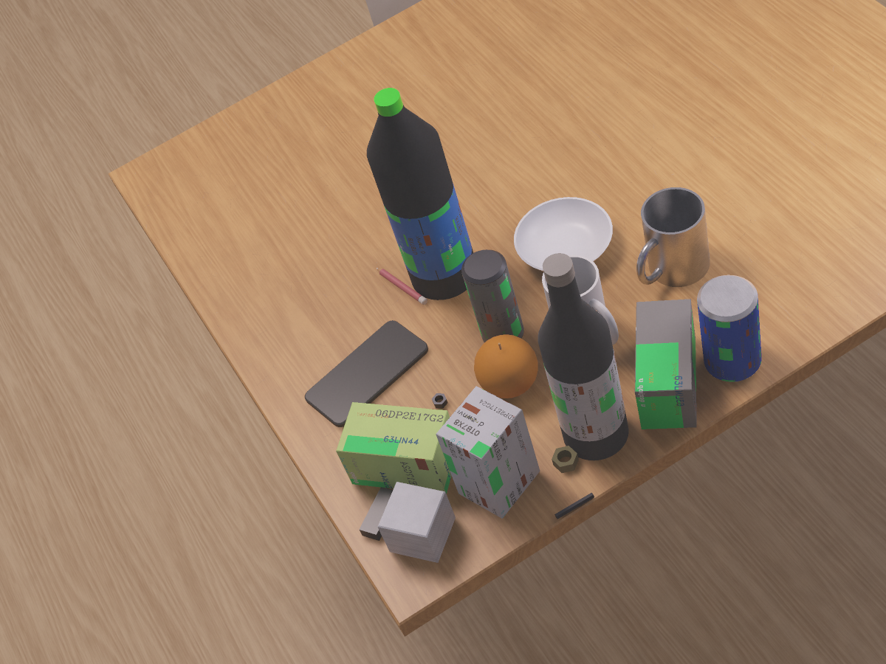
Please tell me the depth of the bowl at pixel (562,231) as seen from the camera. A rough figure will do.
1.8 m.

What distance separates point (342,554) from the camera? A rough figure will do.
2.7 m.

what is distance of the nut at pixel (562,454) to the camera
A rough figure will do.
1.6 m.

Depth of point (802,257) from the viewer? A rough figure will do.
1.7 m.

